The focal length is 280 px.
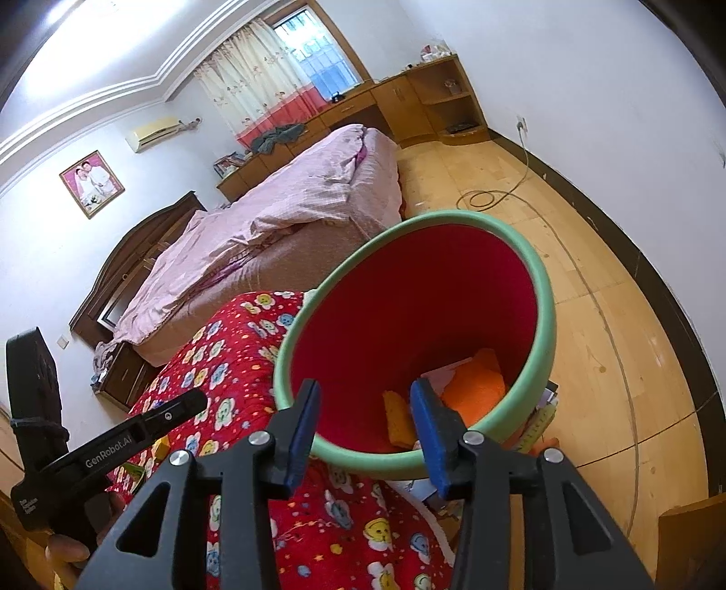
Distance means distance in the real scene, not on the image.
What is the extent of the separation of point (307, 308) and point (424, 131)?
9.350 feet

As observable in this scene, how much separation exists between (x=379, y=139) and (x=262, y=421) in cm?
203.9

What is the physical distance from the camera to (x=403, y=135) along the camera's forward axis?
249.1 centimetres

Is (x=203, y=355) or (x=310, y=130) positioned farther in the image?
(x=310, y=130)

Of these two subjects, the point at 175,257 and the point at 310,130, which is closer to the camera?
the point at 175,257

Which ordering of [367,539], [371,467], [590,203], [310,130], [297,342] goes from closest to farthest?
[371,467]
[367,539]
[297,342]
[590,203]
[310,130]

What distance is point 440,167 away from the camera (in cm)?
184.3

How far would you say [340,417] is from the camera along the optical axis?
0.914 ft

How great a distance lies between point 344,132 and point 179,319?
1577 millimetres

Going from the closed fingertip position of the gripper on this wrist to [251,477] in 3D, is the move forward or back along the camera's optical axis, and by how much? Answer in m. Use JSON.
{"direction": "back", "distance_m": 0.068}

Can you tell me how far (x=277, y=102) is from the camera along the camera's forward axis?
252.1 cm

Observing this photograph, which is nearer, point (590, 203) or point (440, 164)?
point (590, 203)

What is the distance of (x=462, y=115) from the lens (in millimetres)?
1927

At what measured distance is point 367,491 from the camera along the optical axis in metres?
0.235

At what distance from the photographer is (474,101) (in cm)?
160.0

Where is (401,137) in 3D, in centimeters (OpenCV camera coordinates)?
(39.6, -189.6, 251.2)

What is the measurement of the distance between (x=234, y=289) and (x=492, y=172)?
1598mm

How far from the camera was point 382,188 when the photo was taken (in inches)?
44.79

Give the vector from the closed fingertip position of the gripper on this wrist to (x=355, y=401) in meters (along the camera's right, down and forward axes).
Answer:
(-0.011, 0.068, 0.199)

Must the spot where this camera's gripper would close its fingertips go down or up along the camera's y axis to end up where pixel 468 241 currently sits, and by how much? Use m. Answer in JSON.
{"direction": "up", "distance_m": 0.109}

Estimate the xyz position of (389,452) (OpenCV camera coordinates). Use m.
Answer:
(0.031, 0.169, 0.314)

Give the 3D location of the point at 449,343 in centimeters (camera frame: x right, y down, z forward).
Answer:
(12.7, 4.2, 40.0)

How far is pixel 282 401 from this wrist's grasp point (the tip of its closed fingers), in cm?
11.0

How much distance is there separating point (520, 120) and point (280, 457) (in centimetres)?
173.7

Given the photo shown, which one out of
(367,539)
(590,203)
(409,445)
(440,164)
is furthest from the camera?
(440,164)

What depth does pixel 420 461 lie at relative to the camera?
5.49 inches

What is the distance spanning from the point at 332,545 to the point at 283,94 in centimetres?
374.1
